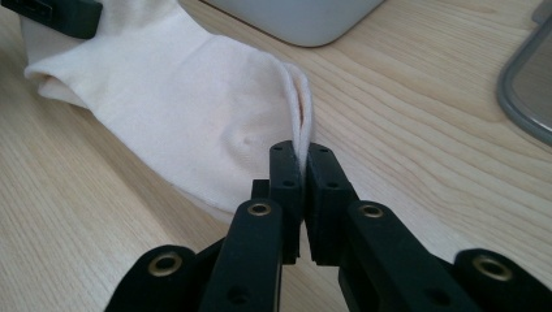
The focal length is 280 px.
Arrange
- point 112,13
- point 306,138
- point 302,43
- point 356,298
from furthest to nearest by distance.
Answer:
point 302,43 > point 112,13 > point 306,138 > point 356,298

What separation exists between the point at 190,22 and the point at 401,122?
0.137 m

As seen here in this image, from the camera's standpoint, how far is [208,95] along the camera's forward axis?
14.3 cm

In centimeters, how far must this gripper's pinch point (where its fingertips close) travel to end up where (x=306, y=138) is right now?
1.7

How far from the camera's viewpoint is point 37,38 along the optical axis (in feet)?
0.475

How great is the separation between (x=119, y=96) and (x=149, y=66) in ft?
0.080

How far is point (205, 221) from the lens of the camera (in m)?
0.134

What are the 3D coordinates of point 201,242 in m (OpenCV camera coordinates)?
(-0.033, 0.039, 0.126)

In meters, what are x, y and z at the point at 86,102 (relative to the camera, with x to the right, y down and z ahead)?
(-0.093, -0.027, 0.139)

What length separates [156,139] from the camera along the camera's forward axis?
133mm

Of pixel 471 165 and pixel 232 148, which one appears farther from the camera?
pixel 471 165

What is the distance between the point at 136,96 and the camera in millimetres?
151

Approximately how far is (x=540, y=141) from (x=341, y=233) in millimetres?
147

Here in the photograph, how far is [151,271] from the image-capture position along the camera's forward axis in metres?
0.054

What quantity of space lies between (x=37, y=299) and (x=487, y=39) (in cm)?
29.6

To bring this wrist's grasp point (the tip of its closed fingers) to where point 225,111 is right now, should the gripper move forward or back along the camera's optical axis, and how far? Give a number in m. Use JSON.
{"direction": "forward", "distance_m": 0.022}

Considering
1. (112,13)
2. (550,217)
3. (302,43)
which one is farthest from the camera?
(302,43)

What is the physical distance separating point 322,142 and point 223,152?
60mm

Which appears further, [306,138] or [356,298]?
[306,138]

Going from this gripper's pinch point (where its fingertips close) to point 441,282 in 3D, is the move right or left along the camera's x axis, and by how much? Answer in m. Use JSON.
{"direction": "right", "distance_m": 0.020}

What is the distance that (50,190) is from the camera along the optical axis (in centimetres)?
14.8

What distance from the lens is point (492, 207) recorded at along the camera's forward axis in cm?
13.1

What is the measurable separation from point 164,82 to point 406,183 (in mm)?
139

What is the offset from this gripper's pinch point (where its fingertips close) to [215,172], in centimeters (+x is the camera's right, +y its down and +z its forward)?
(-3.3, 0.0, 0.2)

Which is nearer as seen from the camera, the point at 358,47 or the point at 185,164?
the point at 185,164

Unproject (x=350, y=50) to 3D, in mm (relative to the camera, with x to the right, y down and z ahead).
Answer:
(52, -73, 195)

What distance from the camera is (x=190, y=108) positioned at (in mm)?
142
